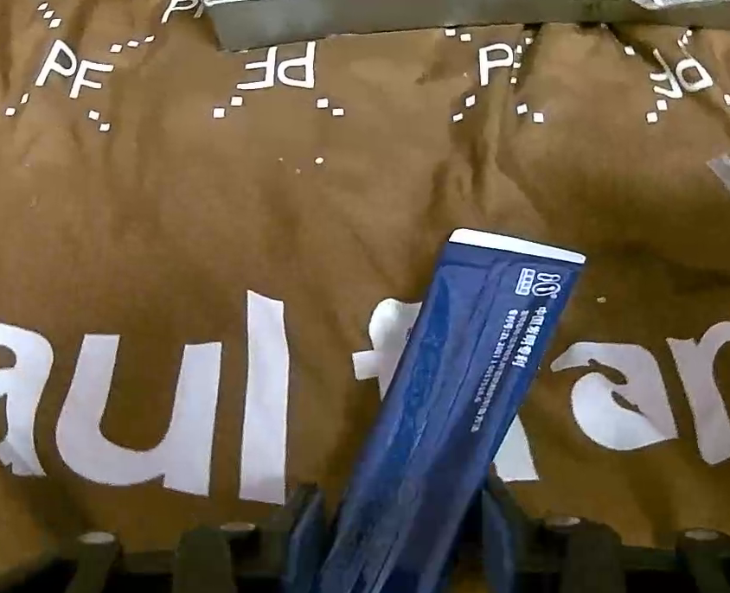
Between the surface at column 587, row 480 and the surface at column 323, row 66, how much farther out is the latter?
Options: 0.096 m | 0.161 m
0.096 m
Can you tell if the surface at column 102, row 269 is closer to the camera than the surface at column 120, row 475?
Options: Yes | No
No
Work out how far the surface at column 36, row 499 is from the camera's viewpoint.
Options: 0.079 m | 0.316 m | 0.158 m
0.158 m
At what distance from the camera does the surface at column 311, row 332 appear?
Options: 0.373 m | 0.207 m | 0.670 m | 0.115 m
0.207 m
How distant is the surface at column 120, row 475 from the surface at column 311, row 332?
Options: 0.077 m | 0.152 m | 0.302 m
0.077 m
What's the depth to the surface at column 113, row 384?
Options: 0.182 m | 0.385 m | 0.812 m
0.182 m
